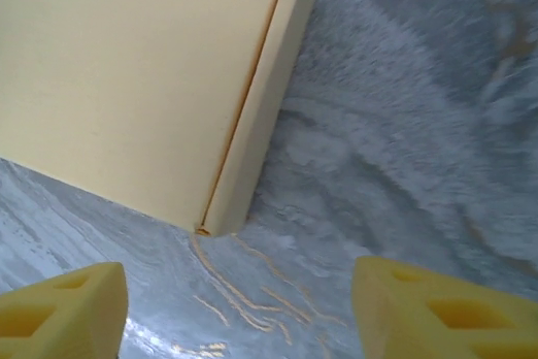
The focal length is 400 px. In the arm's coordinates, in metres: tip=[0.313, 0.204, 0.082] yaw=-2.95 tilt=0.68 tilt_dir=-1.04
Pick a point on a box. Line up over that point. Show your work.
Box: at (107, 47)
Going straight down, the gripper lands at: (284, 247)
Gap right in the image ≈ -0.051 m
Gap up in the image ≈ 0.071 m
Image right, in the arm's axes = (cos(yaw), sin(yaw)) = (cos(-2.95), sin(-2.95)) = (-0.982, -0.190)
Image up, in the arm's axes = (-sin(yaw), cos(yaw)) = (0.190, -0.982)
Move = gap right · image right + gap up · image up = -0.051 · (-0.982, -0.190) + 0.071 · (0.190, -0.982) = (0.064, -0.060) m
New position = tip + move = (0.313, 0.204) + (0.064, -0.060) = (0.377, 0.144) m
Length of the move = √(0.064² + (-0.060)²) = 0.088 m
Lined up before moving (within 0.02 m)? 0.088 ≥ 0.02, so no
